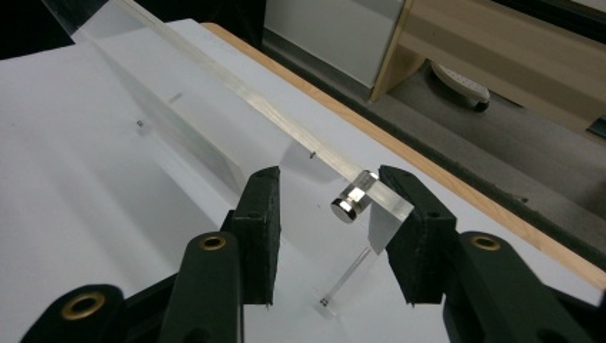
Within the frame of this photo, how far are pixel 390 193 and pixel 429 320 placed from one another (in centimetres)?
26.4

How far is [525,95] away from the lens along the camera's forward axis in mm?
1142

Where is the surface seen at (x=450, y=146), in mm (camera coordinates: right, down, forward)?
(689, -114, 1438)

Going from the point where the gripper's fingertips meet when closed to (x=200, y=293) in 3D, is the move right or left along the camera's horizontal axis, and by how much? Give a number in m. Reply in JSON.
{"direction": "left", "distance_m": 0.027}

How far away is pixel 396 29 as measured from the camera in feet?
4.313

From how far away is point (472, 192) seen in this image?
426mm

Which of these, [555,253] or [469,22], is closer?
[555,253]

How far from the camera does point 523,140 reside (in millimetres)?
1560

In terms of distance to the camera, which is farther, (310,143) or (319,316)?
(319,316)

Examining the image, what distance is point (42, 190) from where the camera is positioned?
0.313 m

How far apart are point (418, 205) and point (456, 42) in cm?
136.9

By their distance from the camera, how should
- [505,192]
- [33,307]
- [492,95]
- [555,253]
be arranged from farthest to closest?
[492,95] → [505,192] → [555,253] → [33,307]

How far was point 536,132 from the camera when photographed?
5.350ft

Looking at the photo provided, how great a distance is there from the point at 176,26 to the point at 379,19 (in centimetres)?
101.2

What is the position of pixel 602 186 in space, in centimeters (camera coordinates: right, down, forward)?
(136.8, 7.1, 140.9)

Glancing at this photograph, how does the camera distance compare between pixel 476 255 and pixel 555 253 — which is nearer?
pixel 476 255

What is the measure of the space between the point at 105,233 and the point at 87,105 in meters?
0.207

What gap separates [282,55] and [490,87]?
1.052 metres

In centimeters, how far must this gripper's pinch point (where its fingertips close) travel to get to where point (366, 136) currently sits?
35.2

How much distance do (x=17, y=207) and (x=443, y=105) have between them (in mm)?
1752

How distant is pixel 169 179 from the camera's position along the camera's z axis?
1.140 ft

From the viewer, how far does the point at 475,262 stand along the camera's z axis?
0.203 feet

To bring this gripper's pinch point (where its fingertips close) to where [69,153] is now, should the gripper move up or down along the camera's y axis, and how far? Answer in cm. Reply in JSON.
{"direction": "up", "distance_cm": 2.6}

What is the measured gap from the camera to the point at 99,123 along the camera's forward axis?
15.19 inches

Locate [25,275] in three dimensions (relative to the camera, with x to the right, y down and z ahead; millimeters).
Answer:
(-233, 88, 260)

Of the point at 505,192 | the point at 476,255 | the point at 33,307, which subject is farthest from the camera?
the point at 505,192

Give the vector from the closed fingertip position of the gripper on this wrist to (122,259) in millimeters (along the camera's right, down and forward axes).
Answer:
(-173, 74, 169)
